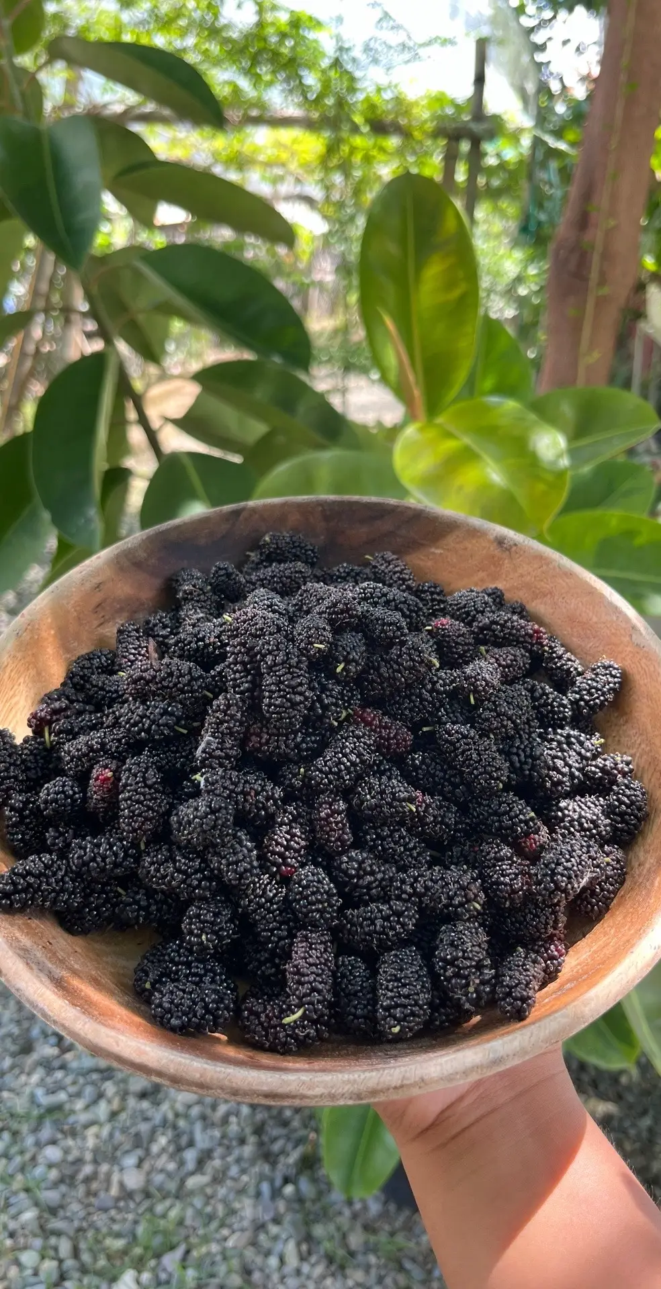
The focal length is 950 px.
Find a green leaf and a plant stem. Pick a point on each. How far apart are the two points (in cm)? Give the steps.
Green leaf: pixel (420, 293), depth ≈ 62.6 cm
Plant stem: pixel (121, 369), depth ≈ 70.6 cm
Gap across the image ≈ 21.6 cm
Depth gap = 70.6 - 62.6 = 8.0 cm
Total distance = √(gap across the image² + depth gap²) = √(21.6² + 8.0²) = 23.0 cm
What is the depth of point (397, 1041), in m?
0.39
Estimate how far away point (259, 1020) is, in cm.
38.8
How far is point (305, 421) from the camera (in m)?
0.68
